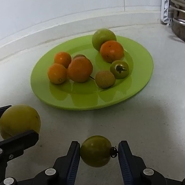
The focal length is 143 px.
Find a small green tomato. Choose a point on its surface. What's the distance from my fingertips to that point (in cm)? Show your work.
Where the fingertips would meet: pixel (100, 145), depth ≈ 12.9 cm
Small green tomato: pixel (96, 151), depth ≈ 11.4 cm
Forward = object depth - fingertip depth = 11.4 - 12.9 = -1.5 cm
Right of the fingertips ≈ -0.3 cm
Down from the fingertips ≈ 0.1 cm
Distance = sqrt(forward^2 + right^2 + down^2) = sqrt((-1.5)^2 + (-0.3)^2 + 0.1^2) = 1.5 cm
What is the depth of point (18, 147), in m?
0.114
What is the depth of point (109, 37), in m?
0.252
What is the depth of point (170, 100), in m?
0.195
